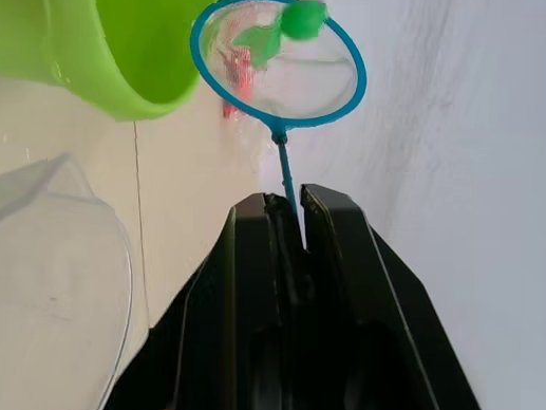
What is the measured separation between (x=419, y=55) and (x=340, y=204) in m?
0.64

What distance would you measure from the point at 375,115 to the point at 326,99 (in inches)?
21.65

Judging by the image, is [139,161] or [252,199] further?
[139,161]

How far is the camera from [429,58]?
2.104 feet

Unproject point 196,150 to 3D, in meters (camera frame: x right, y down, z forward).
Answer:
(-0.085, -0.060, 0.457)

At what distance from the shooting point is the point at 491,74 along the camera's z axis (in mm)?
634

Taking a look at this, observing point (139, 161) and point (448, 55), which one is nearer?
point (139, 161)

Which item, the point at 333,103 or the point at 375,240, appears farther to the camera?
the point at 333,103

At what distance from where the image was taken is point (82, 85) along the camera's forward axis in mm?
161

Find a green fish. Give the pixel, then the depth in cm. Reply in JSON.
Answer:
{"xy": [301, 17], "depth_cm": 17.9}

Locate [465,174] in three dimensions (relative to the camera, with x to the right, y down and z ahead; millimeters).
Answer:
(319, -50, 704)

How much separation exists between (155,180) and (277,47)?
24.4 cm

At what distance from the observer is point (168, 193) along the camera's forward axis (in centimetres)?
41.2

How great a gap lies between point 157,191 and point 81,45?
0.849ft

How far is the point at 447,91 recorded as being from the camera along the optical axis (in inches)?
25.89

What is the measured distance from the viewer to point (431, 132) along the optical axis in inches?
27.11

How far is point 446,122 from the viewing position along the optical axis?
26.68 inches

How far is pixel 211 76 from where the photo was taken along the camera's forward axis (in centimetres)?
16.2
